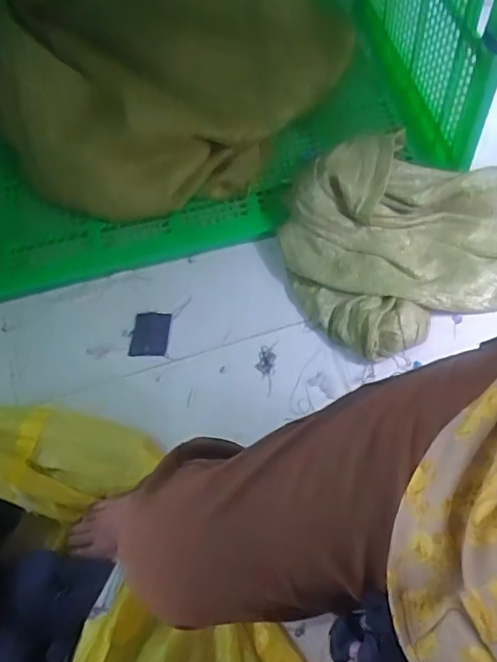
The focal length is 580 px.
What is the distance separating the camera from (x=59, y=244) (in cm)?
106.7

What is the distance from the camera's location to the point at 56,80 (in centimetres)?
96.0

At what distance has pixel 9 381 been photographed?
0.96m

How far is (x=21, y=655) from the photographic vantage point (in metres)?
0.62

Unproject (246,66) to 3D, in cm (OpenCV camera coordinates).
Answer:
(0.1, -48.1, 110.6)

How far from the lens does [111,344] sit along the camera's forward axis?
0.98m

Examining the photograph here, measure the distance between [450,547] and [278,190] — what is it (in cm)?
81.6

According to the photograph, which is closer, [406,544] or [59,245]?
[406,544]

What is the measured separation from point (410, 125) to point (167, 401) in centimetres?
69.4

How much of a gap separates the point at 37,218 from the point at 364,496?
875 millimetres

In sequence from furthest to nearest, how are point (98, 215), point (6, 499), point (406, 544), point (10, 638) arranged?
point (98, 215)
point (6, 499)
point (10, 638)
point (406, 544)

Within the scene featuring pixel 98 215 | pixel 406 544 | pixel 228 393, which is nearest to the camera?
pixel 406 544

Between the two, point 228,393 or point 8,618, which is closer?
point 8,618

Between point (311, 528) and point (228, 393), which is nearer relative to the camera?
point (311, 528)

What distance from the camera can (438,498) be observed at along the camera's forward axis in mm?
330

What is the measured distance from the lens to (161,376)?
93.7 centimetres

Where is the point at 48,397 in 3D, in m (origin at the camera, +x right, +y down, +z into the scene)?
(-0.321, 0.111, 0.959)

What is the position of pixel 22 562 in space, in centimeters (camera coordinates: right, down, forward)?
(-28.1, 29.1, 73.0)

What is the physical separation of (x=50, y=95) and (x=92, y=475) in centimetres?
58.9

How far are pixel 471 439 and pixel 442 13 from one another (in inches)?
33.75

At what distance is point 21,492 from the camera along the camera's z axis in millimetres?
748

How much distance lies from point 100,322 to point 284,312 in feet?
1.01

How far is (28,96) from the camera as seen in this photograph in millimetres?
973
